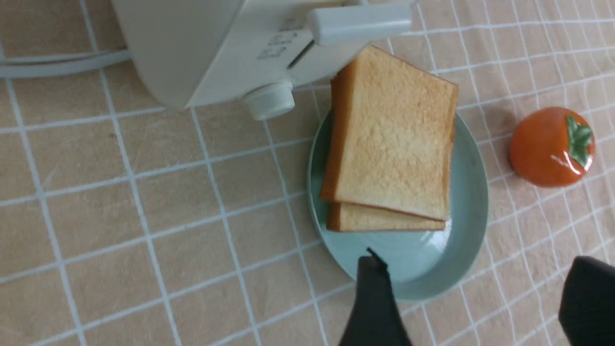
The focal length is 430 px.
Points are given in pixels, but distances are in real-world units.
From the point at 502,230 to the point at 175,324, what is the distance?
12.15 inches

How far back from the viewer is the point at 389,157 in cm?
31.5

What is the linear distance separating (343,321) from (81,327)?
17.9 cm

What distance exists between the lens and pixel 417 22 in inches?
15.73

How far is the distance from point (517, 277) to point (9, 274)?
0.409m

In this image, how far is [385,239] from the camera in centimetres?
34.3

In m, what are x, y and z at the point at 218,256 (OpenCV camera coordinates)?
(-0.062, 0.052, 0.291)

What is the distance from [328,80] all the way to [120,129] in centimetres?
16.8

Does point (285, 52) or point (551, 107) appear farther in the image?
point (551, 107)

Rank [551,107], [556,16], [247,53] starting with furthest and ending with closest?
[556,16], [551,107], [247,53]

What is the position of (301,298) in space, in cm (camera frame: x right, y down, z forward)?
(-0.7, 8.8, 31.6)

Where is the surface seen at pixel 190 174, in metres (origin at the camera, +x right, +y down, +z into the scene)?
(-0.080, -0.003, 0.289)

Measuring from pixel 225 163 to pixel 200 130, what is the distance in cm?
2.8

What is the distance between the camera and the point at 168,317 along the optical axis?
0.267 m

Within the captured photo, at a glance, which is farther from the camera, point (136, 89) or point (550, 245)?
point (550, 245)

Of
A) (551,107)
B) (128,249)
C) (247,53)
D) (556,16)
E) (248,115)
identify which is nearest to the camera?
(247,53)

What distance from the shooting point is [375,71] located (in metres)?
0.310

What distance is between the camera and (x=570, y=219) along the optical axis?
1.591ft

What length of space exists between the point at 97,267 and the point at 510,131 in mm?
391

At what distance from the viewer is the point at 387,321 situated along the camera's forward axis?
0.283 feet

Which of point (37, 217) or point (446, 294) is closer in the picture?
point (37, 217)

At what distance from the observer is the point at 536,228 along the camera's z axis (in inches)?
17.60

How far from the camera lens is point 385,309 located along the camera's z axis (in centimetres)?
9.0
